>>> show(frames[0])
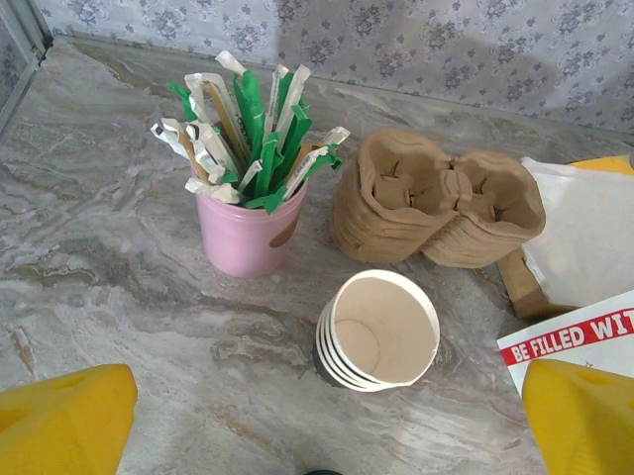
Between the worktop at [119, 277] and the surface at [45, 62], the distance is 0.36 m.
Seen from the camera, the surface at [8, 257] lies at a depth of 0.42 m.
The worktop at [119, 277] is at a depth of 0.43 m.
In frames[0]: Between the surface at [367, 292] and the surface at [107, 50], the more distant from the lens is the surface at [107, 50].
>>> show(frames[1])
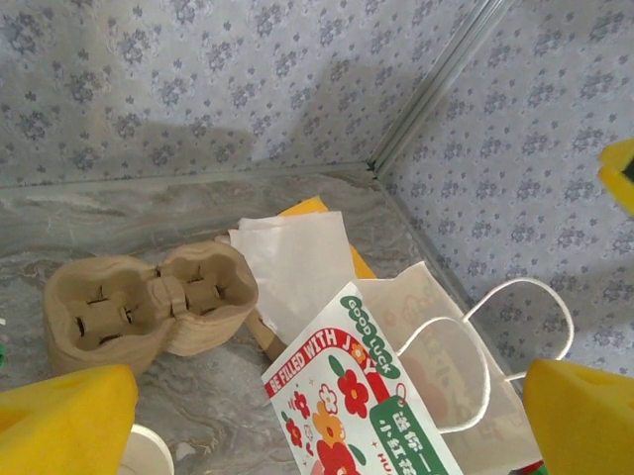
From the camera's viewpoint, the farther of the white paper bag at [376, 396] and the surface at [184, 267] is the surface at [184, 267].
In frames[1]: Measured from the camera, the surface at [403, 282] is 0.43 m away.
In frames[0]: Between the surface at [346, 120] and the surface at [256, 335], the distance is 0.35 m.
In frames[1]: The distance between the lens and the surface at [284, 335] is 0.53 m.
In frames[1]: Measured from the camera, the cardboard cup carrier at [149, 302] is 0.41 m away.
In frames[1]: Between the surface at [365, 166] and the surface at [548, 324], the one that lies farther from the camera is the surface at [365, 166].
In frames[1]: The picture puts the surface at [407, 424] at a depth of 0.33 m.
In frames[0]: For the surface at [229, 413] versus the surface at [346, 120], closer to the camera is the surface at [229, 413].
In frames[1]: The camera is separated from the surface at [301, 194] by 0.81 m.
